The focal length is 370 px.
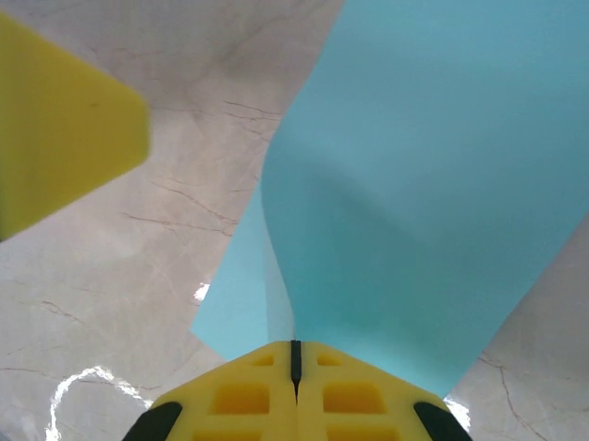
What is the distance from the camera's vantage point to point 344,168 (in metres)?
0.129

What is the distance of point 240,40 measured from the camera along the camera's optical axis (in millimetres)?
141

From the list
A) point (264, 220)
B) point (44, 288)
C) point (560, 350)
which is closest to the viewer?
point (560, 350)

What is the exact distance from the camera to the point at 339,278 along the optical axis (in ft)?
0.433

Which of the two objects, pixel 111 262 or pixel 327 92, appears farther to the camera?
pixel 111 262

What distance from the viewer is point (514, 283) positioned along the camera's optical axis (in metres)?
0.111

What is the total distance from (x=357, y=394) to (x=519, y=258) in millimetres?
73

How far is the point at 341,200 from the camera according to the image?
0.130 m

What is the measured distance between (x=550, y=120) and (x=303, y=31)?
0.275ft

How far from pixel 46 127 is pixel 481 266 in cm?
11.7

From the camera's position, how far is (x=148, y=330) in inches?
6.60

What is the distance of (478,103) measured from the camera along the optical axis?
112 millimetres

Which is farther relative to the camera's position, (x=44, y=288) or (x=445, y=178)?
(x=44, y=288)

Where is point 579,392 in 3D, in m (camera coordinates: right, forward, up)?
(0.083, 0.107, -0.050)

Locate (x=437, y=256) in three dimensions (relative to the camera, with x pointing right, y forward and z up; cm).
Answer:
(4.6, 11.9, -1.2)

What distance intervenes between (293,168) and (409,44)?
56 millimetres

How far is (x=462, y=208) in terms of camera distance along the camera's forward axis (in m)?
0.116

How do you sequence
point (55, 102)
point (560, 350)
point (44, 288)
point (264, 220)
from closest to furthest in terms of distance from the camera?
point (55, 102) < point (560, 350) < point (264, 220) < point (44, 288)

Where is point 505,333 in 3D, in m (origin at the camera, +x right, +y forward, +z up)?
(0.065, 0.113, -0.035)

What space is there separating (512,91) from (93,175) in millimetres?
114

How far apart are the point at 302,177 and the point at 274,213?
0.017 meters

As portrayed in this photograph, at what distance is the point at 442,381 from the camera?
4.75 inches

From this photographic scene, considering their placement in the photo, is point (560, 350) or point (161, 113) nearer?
point (560, 350)
